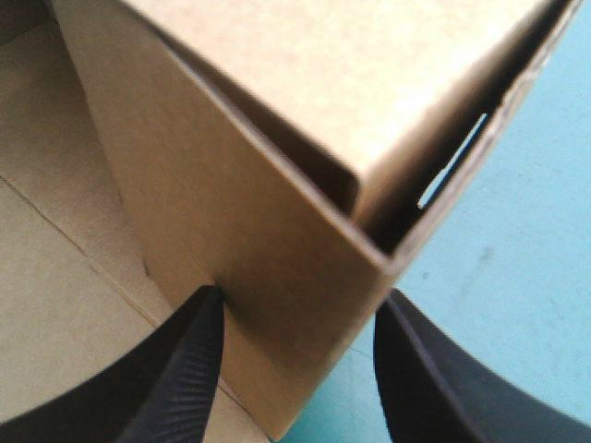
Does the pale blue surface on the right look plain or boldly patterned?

Mostly plain, slightly mottled

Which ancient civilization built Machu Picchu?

The Inca

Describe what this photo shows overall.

A close-up view shows brown cardboard with folded flaps, with two dark gripper fingers reaching in from the bottom edge. A pale blue surface fills the right side of the picture.

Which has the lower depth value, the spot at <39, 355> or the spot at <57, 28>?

the spot at <39, 355>

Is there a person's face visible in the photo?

No, there is no face in view.

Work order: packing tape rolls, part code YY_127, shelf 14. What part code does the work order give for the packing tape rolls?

The part code is YY_127.

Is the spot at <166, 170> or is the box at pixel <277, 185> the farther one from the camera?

the spot at <166, 170>

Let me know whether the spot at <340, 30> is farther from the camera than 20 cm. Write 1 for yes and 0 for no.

0

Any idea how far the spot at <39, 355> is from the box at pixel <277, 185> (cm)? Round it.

21 cm

